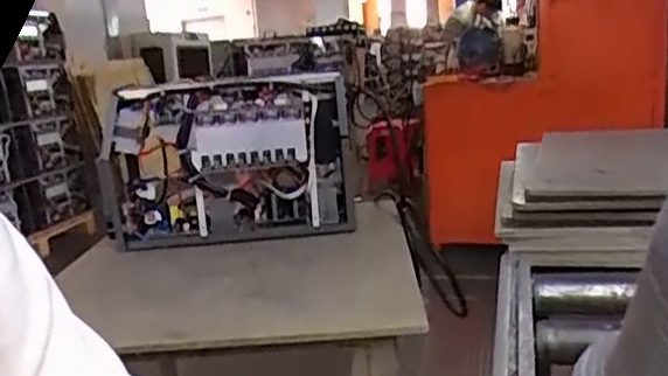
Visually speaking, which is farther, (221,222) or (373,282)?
(221,222)

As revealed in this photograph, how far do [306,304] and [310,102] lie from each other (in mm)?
436

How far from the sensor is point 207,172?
1.368 metres

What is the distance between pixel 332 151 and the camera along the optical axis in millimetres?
1365

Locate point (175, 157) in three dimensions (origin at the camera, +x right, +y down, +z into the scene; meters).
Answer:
(-0.302, -0.059, 1.360)

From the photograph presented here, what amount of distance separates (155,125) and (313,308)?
52.8 centimetres

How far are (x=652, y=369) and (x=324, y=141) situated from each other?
1229mm

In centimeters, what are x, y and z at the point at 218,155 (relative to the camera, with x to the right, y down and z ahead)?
(-21.9, -6.1, 135.8)

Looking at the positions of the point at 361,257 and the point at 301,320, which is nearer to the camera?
the point at 301,320

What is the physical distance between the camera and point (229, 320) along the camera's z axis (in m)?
1.122

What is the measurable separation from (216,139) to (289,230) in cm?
22.3

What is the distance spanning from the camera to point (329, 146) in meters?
1.358

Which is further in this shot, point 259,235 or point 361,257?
point 259,235

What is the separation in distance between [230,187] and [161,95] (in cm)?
21.6

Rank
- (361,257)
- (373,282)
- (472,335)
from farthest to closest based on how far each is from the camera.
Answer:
1. (472,335)
2. (361,257)
3. (373,282)

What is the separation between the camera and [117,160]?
139.9 cm

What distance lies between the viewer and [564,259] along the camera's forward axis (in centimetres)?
102.4

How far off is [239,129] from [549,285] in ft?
2.170

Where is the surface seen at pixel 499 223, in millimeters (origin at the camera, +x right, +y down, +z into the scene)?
(253, 54, 1090)

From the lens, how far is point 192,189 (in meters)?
1.385

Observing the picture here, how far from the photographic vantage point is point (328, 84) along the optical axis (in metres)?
1.317

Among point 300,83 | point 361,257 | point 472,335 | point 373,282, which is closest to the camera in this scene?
point 373,282

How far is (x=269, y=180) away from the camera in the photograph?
138.5 centimetres
